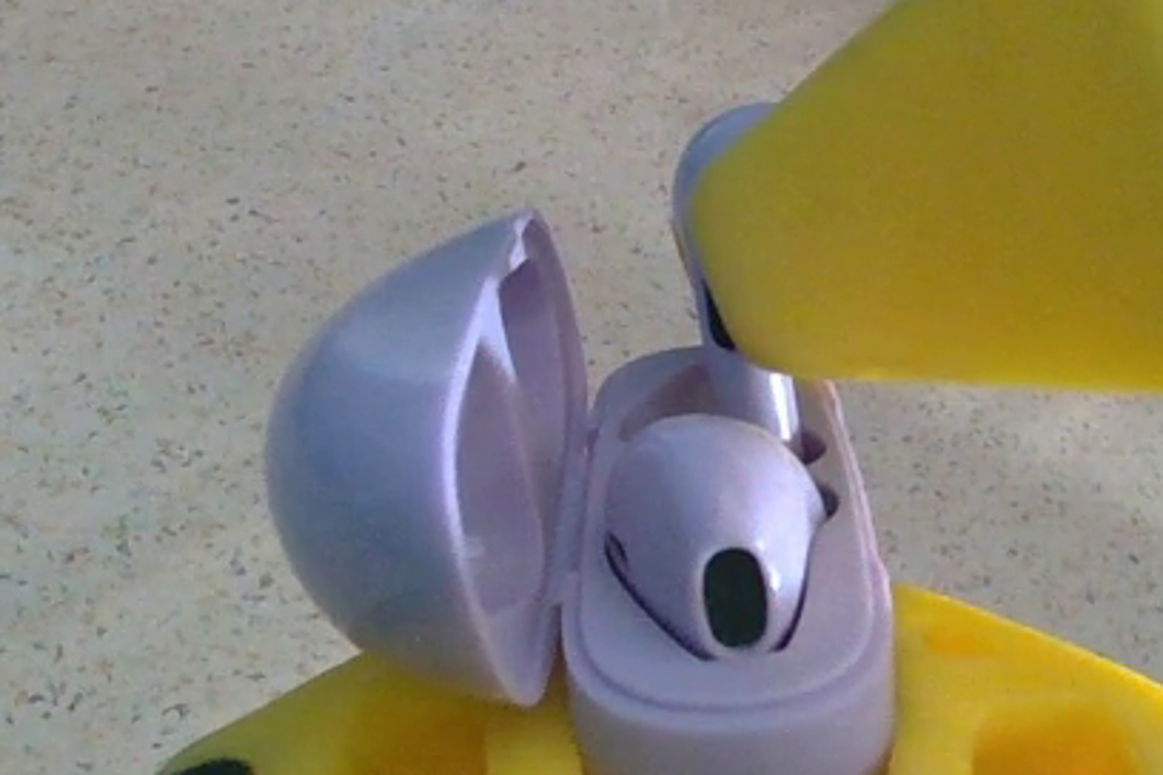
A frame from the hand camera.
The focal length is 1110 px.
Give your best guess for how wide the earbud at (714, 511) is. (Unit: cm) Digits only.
1.3
